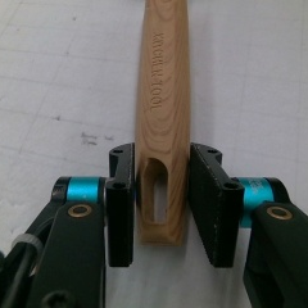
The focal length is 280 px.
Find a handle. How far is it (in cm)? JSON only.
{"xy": [162, 96], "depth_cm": 9.8}
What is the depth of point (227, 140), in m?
0.12
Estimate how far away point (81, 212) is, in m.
0.07
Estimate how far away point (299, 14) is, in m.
0.14
